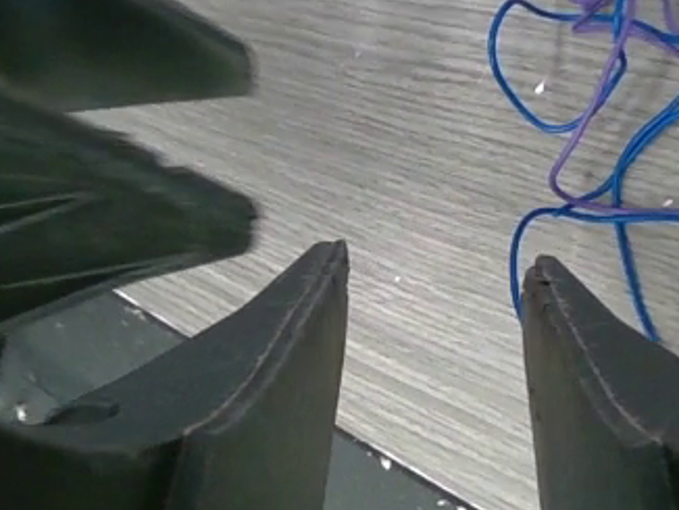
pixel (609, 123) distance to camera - 212 mm.
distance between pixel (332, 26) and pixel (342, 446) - 144 mm.
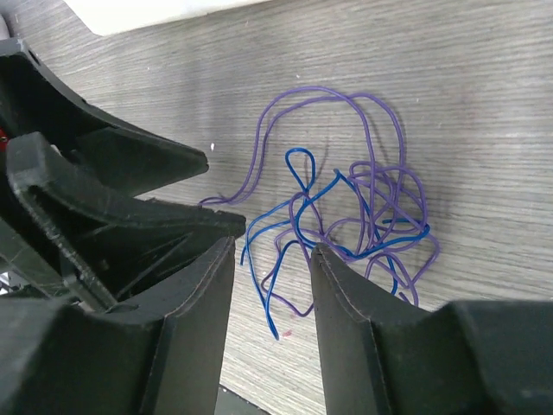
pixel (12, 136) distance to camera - 129 mm.
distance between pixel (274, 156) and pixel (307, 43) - 67 mm.
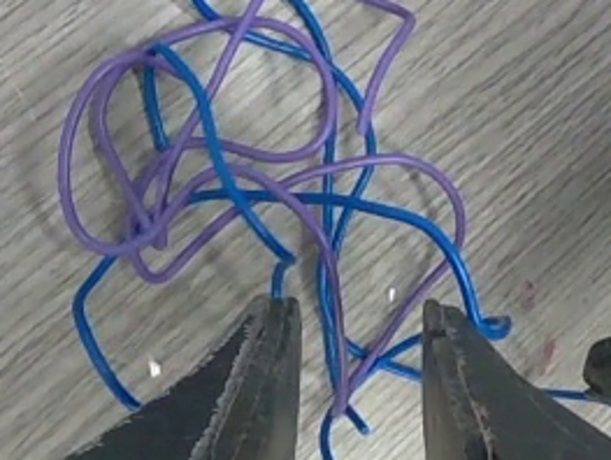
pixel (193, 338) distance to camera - 175 mm.
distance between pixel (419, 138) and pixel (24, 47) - 76 mm.
